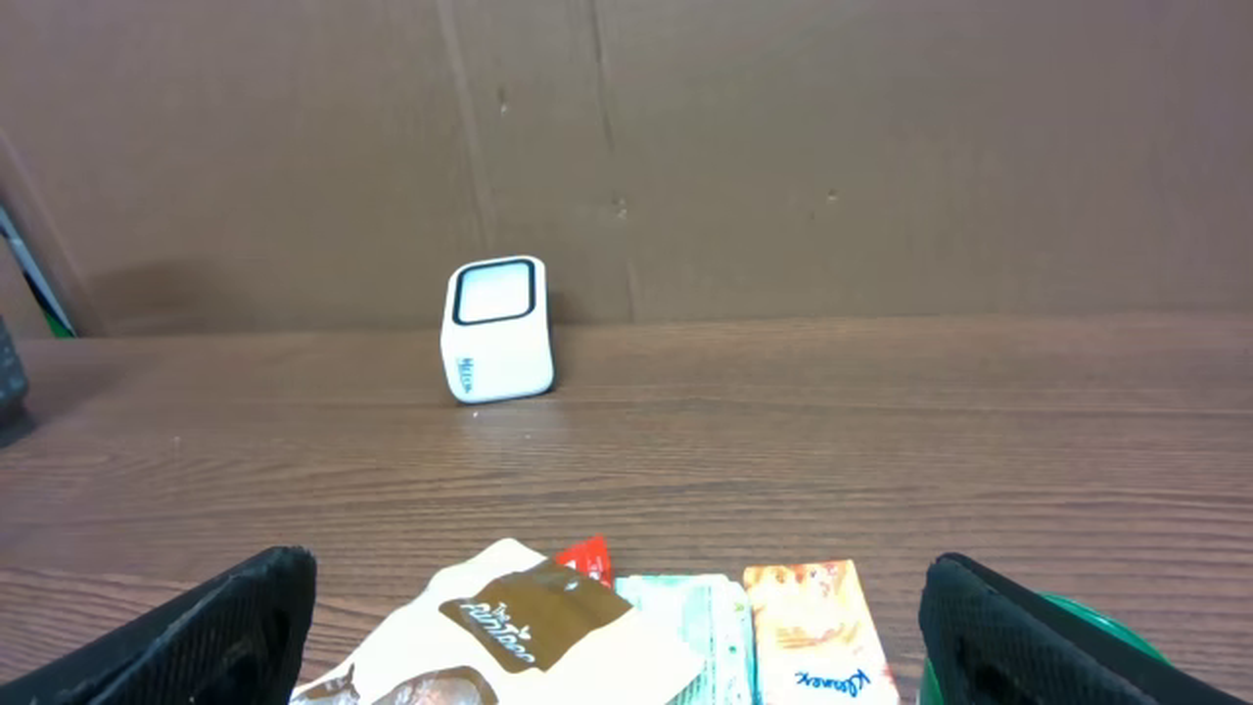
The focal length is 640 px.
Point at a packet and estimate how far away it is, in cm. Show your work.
Position in the image: (819, 649)
Edge pixels: (756, 639), (875, 632)
Size in the image = sqrt((875 - 756)^2 + (639 - 632)^2) = 119 px
Actual size: about 4.9 cm
Depth = focal length * actual size / size in the image = 640 * 4.9 / 119 = 26.4 cm
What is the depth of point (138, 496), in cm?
47.5
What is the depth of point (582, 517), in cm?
38.7
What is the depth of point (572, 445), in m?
0.461
